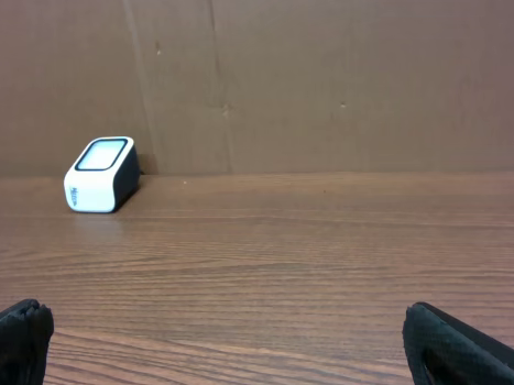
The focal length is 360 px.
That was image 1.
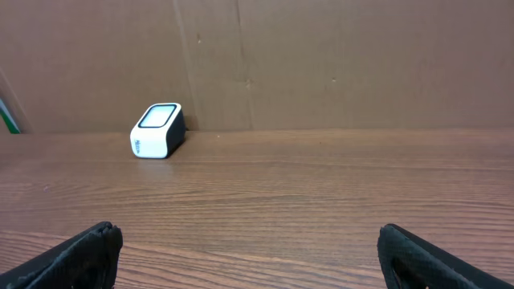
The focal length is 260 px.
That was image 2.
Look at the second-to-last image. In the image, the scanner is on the left.
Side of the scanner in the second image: left.
